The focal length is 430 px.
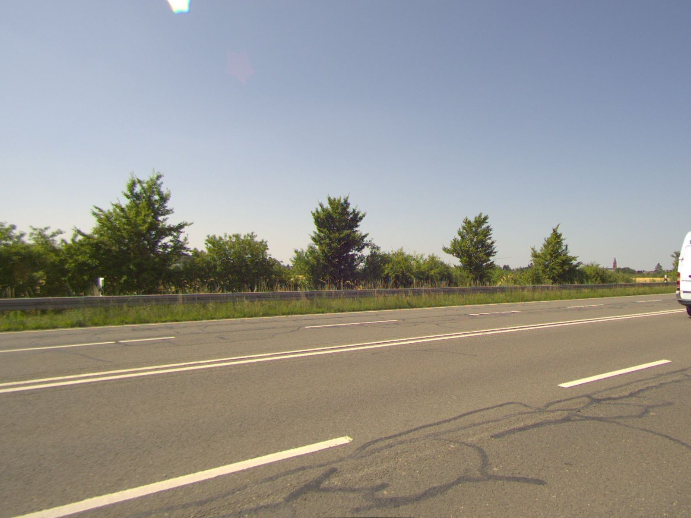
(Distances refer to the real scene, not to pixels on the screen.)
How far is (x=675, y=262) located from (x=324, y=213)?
15.3m

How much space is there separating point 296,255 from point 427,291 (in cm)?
730

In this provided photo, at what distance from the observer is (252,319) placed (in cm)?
1258

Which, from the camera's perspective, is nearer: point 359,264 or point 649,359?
point 649,359

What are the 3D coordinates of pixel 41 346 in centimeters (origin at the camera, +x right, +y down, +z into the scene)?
(-543, 151, 799)

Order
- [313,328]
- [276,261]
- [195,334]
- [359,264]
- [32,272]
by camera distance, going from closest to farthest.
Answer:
[195,334]
[313,328]
[32,272]
[276,261]
[359,264]

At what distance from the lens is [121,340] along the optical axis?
862cm

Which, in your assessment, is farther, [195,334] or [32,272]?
[32,272]

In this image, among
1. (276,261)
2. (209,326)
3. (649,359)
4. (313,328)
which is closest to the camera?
(649,359)

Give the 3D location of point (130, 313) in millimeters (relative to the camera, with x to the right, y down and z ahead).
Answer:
(-6243, 1541, 12864)

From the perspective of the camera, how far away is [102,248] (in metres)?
17.6

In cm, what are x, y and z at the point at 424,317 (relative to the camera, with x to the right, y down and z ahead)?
(230, 164, 1226)

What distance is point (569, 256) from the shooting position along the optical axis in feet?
108

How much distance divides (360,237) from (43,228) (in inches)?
572

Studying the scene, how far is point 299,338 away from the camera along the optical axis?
843cm

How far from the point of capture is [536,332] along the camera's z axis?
29.3ft

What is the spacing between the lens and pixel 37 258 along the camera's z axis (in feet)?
55.7

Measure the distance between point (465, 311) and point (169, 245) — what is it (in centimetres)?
1310

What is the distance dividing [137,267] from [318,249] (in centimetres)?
843

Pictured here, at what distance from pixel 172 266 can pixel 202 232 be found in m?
2.03

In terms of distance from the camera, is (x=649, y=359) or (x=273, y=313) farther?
(x=273, y=313)

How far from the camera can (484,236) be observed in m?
28.2

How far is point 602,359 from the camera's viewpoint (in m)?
6.42
